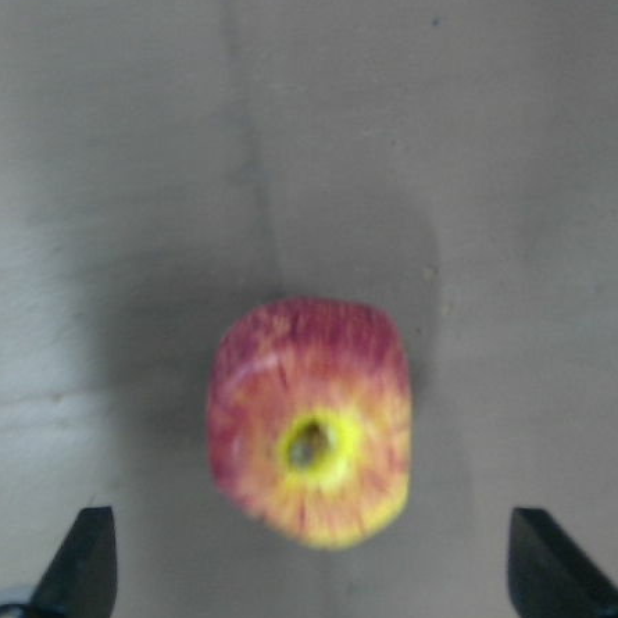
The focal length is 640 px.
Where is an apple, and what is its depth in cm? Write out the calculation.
Location: (311, 388)
Edge pixels: (303, 543), (314, 298)
Size in pixels = sqrt((314 - 303)**2 + (543 - 298)**2) = 245 px
Real size ~ 6.6 cm
Distance from the camera = focal length * real size / size in pixels = 640 * 6.6 / 245 = 17.2 cm
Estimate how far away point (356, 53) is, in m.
0.201
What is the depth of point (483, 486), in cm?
22.9
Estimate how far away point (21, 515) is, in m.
0.243
